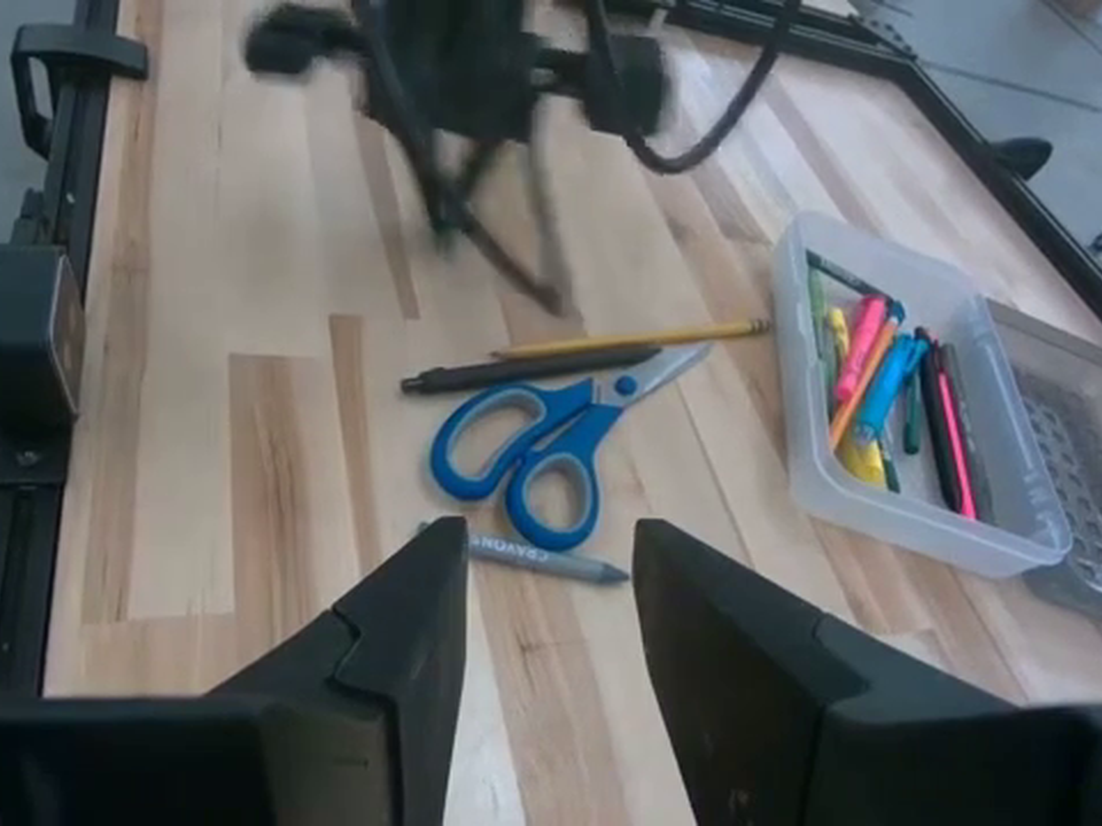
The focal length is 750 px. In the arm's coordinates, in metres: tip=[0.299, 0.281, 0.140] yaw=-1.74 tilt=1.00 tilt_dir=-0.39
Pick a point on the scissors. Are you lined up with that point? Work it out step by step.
Scissors: at (575, 411)
Spot straight below the gripper: (351, 752)
Offset right in the picture ≈ 0.086 m
Offset up in the picture ≈ 0.149 m
Picture right, in the arm's axes = (cos(yaw), sin(yaw)) = (cos(-1.74), sin(-1.74)) = (-0.168, -0.986)
Picture up, in the arm's axes = (-sin(yaw), cos(yaw)) = (0.986, -0.168)
Move = offset right × picture right + offset up × picture up = 0.086 × (-0.168, -0.986) + 0.149 × (0.986, -0.168) = (0.132, -0.110) m
Goal = tip + move = (0.299, 0.281) + (0.132, -0.110) = (0.431, 0.171) m
Length of the move = √(0.132² + (-0.110)²) = 0.172 m
Lined up (within 0.02 m)? 0.172 ≥ 0.02, so no
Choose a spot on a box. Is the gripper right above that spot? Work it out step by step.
Box: at (1002, 549)
Spot straight below the gripper: (351, 752)
Offset right in the picture ≈ 0.284 m
Offset up in the picture ≈ 0.097 m
Picture right, in the arm's axes = (cos(yaw), sin(yaw)) = (cos(-1.74), sin(-1.74)) = (-0.168, -0.986)
Picture up, in the arm's axes = (-sin(yaw), cos(yaw)) = (0.986, -0.168)
Move = offset right × picture right + offset up × picture up = 0.284 × (-0.168, -0.986) + 0.097 × (0.986, -0.168) = (0.048, -0.296) m
Goal = tip + move = (0.299, 0.281) + (0.048, -0.296) = (0.347, -0.015) m
Length of the move = √(0.048² + (-0.296)²) = 0.300 m
Lined up (within 0.02 m)? 0.300 ≥ 0.02, so no
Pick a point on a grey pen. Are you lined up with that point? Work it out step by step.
Grey pen: at (492, 549)
Spot straight below the gripper: (351, 752)
Offset right in the picture ≈ 0.047 m
Offset up in the picture ≈ 0.077 m
Picture right, in the arm's axes = (cos(yaw), sin(yaw)) = (cos(-1.74), sin(-1.74)) = (-0.168, -0.986)
Picture up, in the arm's axes = (-sin(yaw), cos(yaw)) = (0.986, -0.168)
Move = offset right × picture right + offset up × picture up = 0.047 × (-0.168, -0.986) + 0.077 × (0.986, -0.168) = (0.068, -0.059) m
Goal = tip + move = (0.299, 0.281) + (0.068, -0.059) = (0.367, 0.222) m
Length of the move = √(0.068² + (-0.059)²) = 0.090 m
Lined up (within 0.02 m)? 0.090 ≥ 0.02, so no
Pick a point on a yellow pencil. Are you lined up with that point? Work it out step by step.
Yellow pencil: at (742, 329)
Spot straight below the gripper: (351, 752)
Offset right in the picture ≈ 0.203 m
Offset up in the picture ≈ 0.240 m
Picture right, in the arm's axes = (cos(yaw), sin(yaw)) = (cos(-1.74), sin(-1.74)) = (-0.168, -0.986)
Picture up, in the arm's axes = (-sin(yaw), cos(yaw)) = (0.986, -0.168)
Move = offset right × picture right + offset up × picture up = 0.203 × (-0.168, -0.986) + 0.240 × (0.986, -0.168) = (0.203, -0.240) m
Goal = tip + move = (0.299, 0.281) + (0.203, -0.240) = (0.502, 0.041) m
Length of the move = √(0.203² + (-0.240)²) = 0.314 m
Lined up (within 0.02 m)? 0.314 ≥ 0.02, so no
